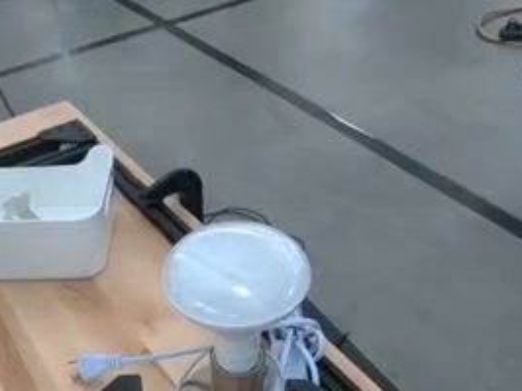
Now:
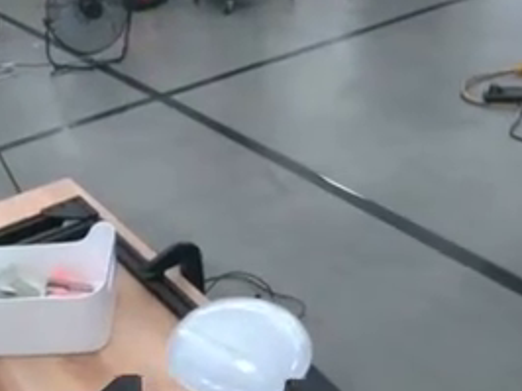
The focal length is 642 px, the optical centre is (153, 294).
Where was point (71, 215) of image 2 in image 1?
[69, 138]
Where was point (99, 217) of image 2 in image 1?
[97, 140]
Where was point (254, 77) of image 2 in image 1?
[262, 6]
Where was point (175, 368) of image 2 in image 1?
[170, 292]
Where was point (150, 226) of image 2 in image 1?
[149, 158]
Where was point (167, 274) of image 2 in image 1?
[165, 201]
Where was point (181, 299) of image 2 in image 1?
[178, 226]
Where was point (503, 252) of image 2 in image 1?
[508, 195]
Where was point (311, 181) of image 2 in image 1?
[316, 117]
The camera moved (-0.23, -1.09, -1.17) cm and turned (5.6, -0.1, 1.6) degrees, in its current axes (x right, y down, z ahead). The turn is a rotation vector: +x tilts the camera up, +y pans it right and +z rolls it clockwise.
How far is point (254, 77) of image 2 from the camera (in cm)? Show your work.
Same point in image 1: (262, 6)
Lens distortion: small
With the camera's turn undone = (262, 6) rotated by (-5.6, 0.1, -1.6) degrees = (252, 76)
Parallax in x = 252 - 254 = -2 px, too small to triangulate
Depth ~ 370.4 cm
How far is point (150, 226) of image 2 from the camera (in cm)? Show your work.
Same point in image 1: (149, 158)
Lens distortion: small
With the camera's turn undone = (149, 158) rotated by (-5.6, 0.1, -1.6) degrees = (147, 223)
Parallax in x = 147 - 150 = -3 px, too small to triangulate
Depth ~ 255.5 cm
